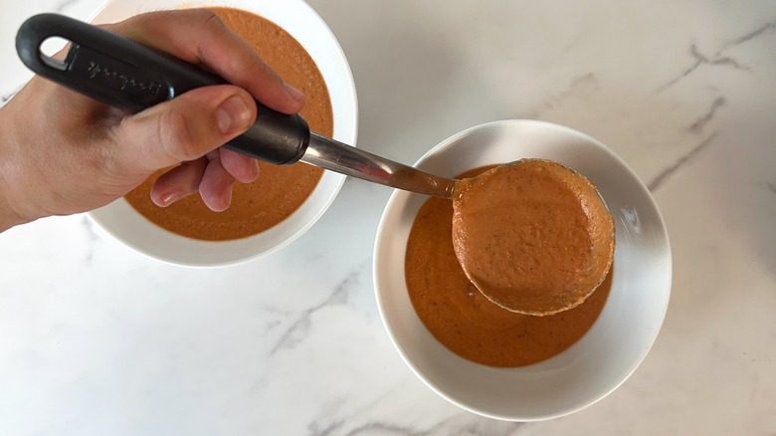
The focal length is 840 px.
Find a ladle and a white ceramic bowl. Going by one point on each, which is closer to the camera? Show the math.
Ladle: pixel (175, 77), depth ≈ 38.0 cm
White ceramic bowl: pixel (607, 332), depth ≈ 51.8 cm
Compare the depths: 38.0 < 51.8
Closer: ladle
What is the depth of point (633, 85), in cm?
53.8
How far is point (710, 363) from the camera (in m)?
0.53
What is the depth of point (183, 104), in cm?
37.6
